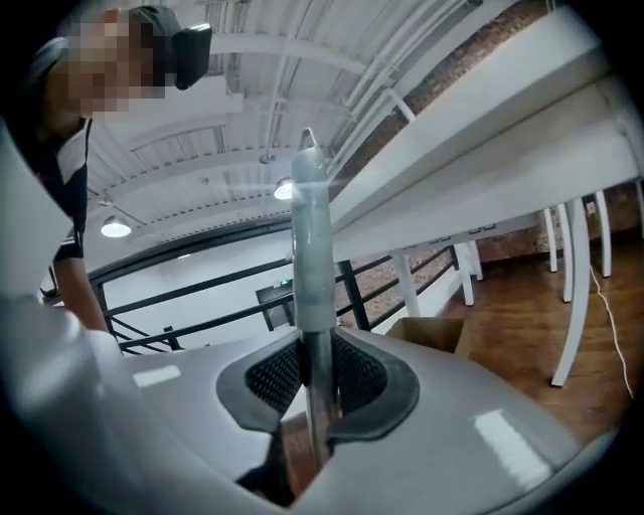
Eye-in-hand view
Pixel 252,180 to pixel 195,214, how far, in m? Just about 1.815 m.
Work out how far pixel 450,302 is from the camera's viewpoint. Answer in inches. Close to 39.5 in.
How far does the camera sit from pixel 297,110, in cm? That's 164.9 cm.
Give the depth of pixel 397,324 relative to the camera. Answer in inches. I'd say 24.9 in.
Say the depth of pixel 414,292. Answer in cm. Estimated at 70.5 cm.
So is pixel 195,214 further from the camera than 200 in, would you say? no
